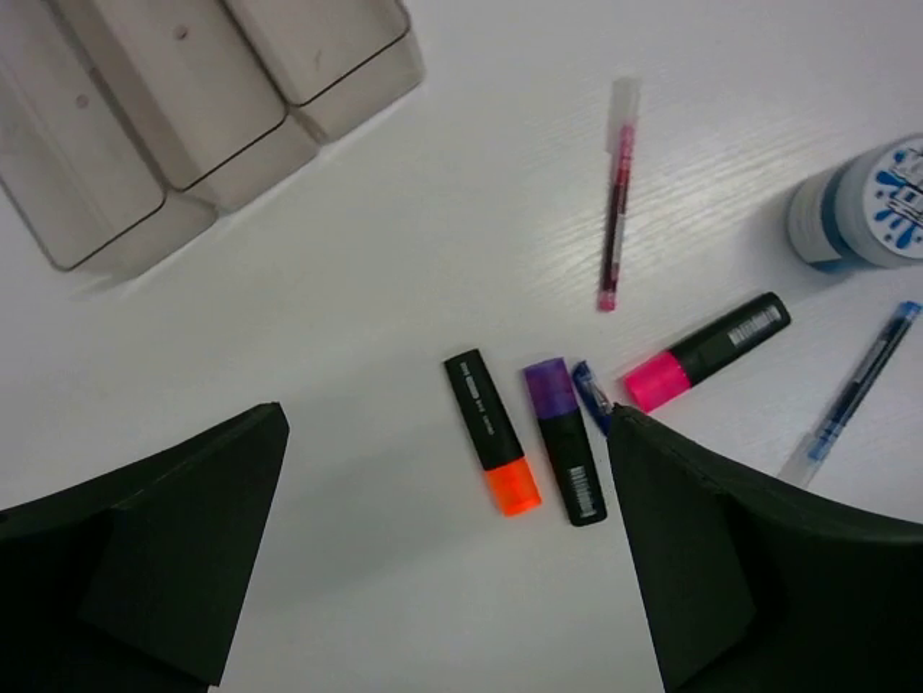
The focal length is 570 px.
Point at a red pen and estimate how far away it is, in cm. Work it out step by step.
Position in the image: (626, 90)
Endpoints: (604, 311), (628, 77)
Size in the image = sqrt((628 - 604)**2 + (311 - 77)**2) = 235 px
Actual size ~ 14.3 cm
Distance from the camera = focal length * actual size / size in the image = 570 * 14.3 / 235 = 34.7 cm
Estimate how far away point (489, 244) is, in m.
0.352
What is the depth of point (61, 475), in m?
0.379
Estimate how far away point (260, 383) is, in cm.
36.7
